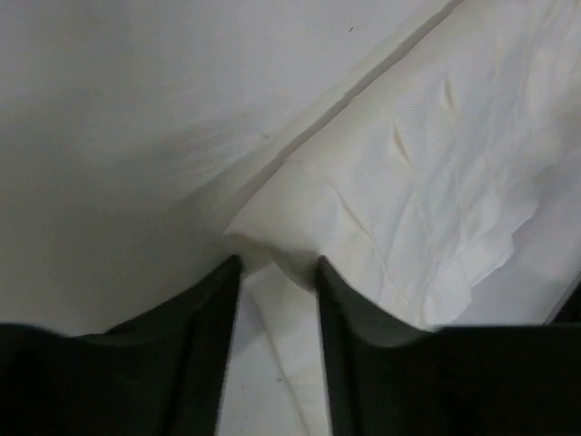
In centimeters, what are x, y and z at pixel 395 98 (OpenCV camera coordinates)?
(5.0, -5.9, 17.0)

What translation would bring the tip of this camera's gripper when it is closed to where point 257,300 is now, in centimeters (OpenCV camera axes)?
(-0.9, 1.9, 1.2)

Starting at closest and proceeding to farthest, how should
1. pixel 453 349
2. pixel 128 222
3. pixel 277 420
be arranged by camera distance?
pixel 453 349 < pixel 128 222 < pixel 277 420

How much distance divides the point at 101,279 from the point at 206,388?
0.184 feet

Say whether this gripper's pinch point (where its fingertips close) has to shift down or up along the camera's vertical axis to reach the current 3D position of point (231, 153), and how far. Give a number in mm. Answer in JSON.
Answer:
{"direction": "up", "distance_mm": 43}

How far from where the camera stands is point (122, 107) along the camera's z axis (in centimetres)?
11.0

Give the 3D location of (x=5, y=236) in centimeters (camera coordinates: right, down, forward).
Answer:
(-8.1, 0.4, 10.0)

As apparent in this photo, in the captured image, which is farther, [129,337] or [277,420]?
[277,420]

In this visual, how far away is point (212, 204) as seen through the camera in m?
0.138

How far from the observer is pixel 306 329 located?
0.611 ft

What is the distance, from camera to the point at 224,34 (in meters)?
0.124

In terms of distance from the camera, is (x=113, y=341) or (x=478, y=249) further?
(x=478, y=249)

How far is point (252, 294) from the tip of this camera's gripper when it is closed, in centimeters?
2.2

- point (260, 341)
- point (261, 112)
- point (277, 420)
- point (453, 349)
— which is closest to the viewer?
point (453, 349)

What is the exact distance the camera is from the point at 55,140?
0.102 m

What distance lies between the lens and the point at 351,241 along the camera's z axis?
175 mm

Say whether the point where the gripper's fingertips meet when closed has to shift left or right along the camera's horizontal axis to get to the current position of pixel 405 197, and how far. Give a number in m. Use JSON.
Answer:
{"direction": "right", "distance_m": 0.069}

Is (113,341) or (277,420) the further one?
(277,420)

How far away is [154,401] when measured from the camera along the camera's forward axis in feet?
0.199

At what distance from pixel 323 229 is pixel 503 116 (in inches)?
6.77

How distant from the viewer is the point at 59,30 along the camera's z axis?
96 millimetres

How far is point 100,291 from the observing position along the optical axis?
0.120m

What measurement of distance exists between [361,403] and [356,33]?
0.153 m

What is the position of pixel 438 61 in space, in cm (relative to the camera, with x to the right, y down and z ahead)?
(7.8, -8.4, 18.7)

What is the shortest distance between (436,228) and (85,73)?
20.1 cm

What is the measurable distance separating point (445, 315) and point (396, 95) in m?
0.174
